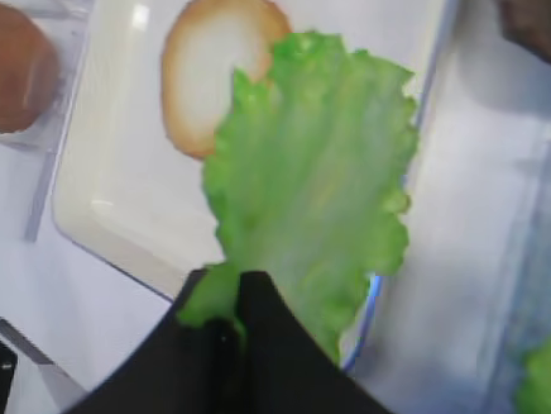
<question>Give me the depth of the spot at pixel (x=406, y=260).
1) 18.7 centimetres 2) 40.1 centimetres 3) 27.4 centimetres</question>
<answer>3)</answer>
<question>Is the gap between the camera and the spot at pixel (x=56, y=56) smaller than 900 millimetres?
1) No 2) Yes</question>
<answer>2)</answer>
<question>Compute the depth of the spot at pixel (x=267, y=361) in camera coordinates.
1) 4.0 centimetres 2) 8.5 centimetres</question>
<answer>2)</answer>
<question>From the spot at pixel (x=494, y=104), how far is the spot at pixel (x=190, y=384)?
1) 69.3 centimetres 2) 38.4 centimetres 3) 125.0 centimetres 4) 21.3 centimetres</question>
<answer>4)</answer>
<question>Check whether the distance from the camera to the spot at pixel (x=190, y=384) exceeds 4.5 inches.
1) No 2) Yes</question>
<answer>1)</answer>
